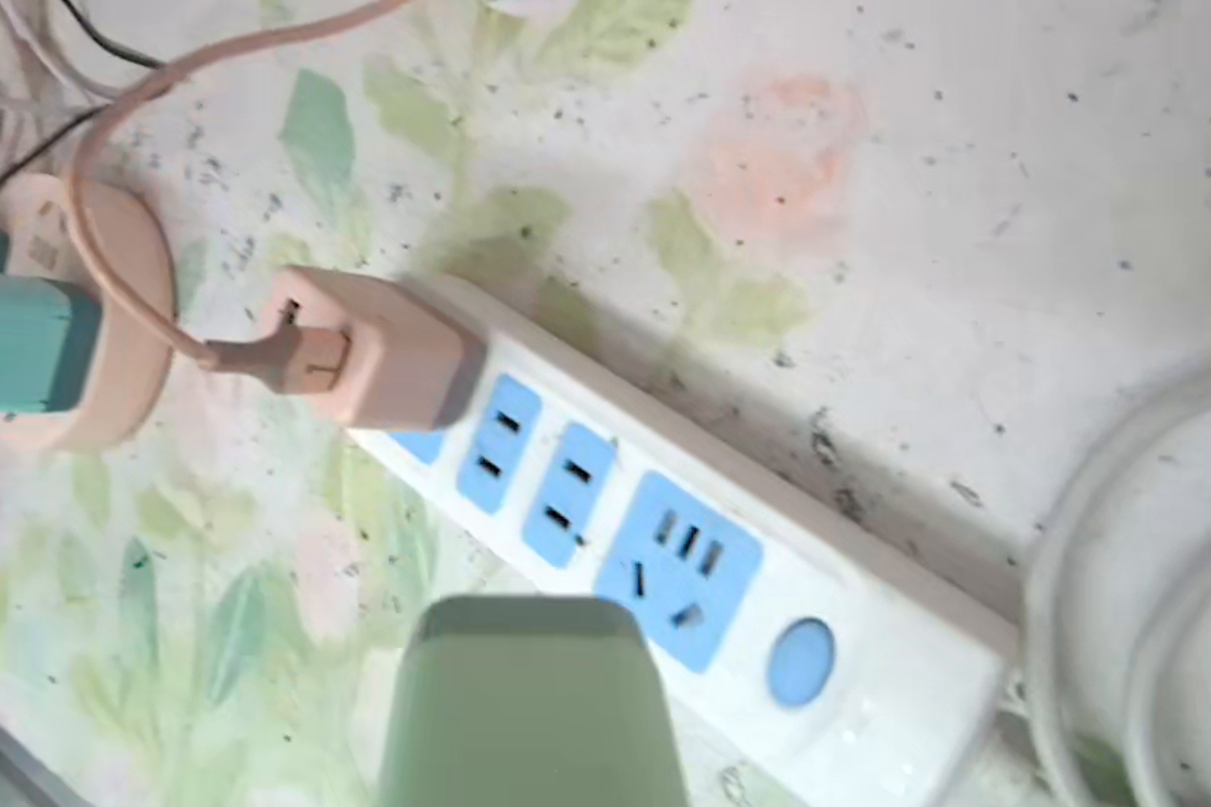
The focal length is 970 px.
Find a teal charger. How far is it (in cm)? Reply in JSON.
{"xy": [10, 334], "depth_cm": 32.2}
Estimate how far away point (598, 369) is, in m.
0.261
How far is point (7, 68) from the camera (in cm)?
43.9
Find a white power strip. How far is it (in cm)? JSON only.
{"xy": [821, 647], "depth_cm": 21.2}
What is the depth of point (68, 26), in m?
0.417
